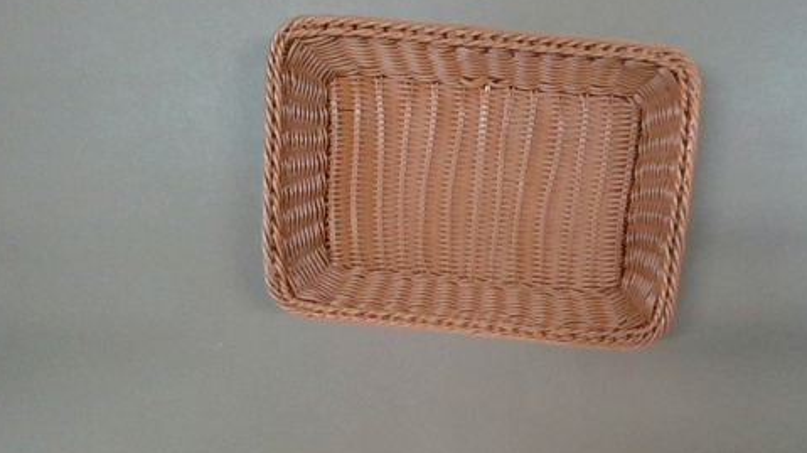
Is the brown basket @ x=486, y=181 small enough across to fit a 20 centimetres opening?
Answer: Nope
